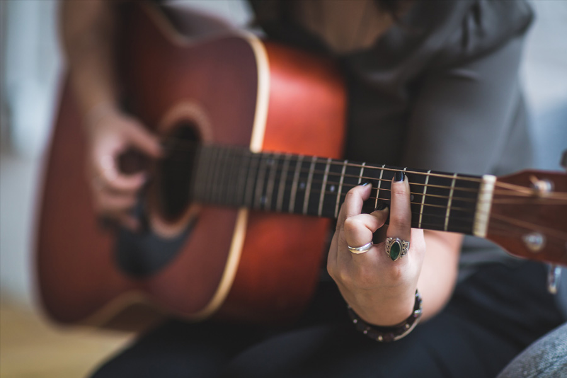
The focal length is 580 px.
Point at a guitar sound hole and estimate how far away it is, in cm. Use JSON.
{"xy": [176, 171], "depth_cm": 64.4}
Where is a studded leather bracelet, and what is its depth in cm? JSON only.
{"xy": [390, 330], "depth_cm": 41.4}
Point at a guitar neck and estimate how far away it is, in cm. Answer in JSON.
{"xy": [329, 186], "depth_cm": 40.2}
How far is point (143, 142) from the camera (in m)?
0.67
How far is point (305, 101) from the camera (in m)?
0.55
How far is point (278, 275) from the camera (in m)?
0.55
